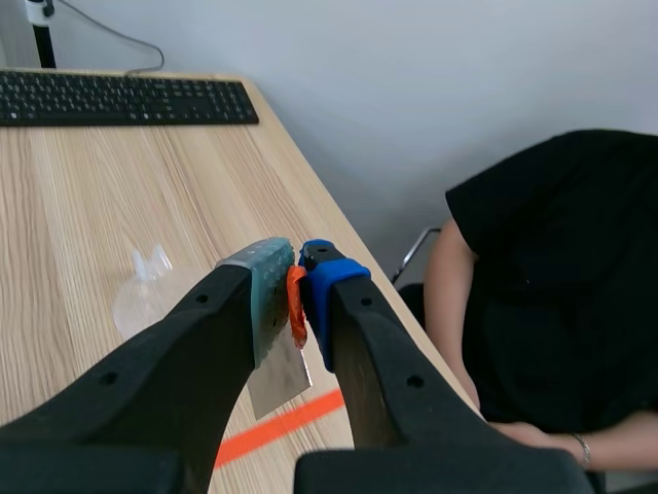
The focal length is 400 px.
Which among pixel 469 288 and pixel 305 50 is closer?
pixel 469 288

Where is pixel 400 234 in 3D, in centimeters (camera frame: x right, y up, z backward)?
(16.6, 2.8, -103.0)

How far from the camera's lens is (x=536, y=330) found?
2.027 feet

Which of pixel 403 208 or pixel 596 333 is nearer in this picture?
pixel 596 333

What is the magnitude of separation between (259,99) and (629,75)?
66.8cm

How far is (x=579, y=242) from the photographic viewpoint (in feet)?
1.880

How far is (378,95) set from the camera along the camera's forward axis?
2.608 feet

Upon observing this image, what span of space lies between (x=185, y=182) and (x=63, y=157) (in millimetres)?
162

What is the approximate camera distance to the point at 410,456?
4.5cm

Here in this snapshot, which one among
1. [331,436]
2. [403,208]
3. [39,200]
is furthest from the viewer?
[403,208]

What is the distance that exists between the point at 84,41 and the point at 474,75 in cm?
78.9

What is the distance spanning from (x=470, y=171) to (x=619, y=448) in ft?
1.825

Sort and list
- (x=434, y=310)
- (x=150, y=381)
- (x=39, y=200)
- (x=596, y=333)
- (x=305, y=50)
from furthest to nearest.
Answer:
(x=305, y=50), (x=434, y=310), (x=596, y=333), (x=39, y=200), (x=150, y=381)

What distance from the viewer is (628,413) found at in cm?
60.3

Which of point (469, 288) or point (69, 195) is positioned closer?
point (69, 195)

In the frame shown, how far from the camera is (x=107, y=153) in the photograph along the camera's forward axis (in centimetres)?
57.3

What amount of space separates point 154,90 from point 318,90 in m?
0.307

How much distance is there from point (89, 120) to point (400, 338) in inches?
26.30

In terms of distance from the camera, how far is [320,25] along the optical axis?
72.6 centimetres

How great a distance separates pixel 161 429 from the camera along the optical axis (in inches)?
2.72

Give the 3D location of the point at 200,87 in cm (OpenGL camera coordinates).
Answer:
(-24.0, 28.1, -71.7)

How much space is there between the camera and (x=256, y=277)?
0.105 m

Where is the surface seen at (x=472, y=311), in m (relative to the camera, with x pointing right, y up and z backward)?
(0.233, -0.112, -0.682)
